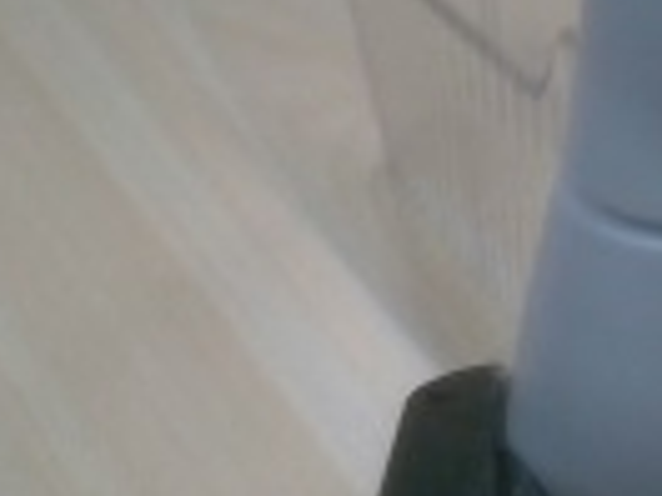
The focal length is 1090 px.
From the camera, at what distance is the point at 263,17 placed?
37.2 centimetres

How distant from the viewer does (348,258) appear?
0.30m

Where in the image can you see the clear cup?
(473,82)

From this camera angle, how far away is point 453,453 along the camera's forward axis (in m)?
0.08

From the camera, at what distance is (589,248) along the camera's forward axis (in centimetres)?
7.7

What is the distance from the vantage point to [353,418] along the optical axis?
268mm

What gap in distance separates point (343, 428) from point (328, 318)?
0.03 m

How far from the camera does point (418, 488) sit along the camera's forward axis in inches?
3.10

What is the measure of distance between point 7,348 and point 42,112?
0.287 feet

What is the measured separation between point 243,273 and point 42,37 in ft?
0.41

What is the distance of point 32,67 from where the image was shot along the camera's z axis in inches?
14.60

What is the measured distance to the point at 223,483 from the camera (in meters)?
0.26

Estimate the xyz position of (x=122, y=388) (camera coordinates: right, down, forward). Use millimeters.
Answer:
(-51, 36, 285)

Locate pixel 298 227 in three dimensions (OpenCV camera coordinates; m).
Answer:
(-0.008, -0.005, 0.311)

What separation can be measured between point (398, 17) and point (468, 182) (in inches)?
1.60
